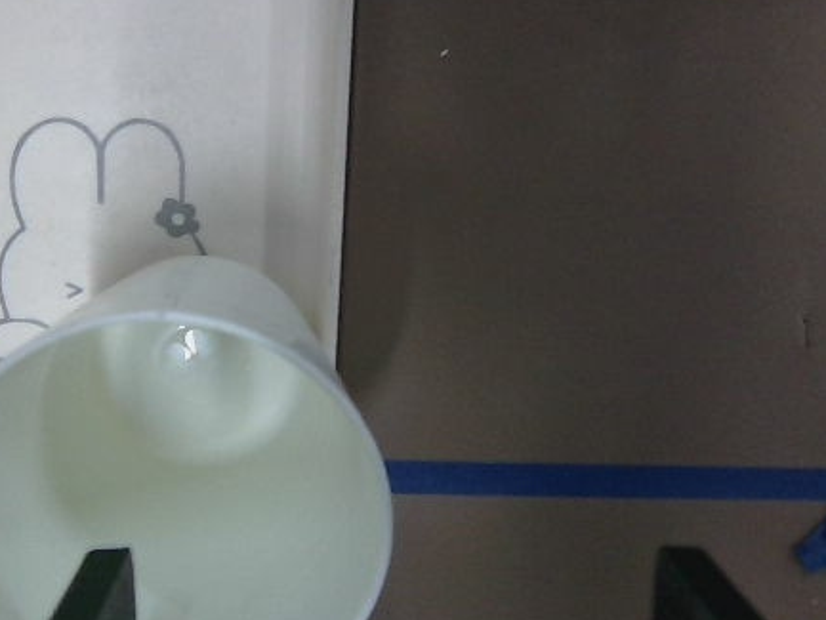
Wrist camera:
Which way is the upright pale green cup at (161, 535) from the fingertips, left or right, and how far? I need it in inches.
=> 2.0 left
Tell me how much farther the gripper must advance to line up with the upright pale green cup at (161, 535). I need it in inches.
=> 1.5
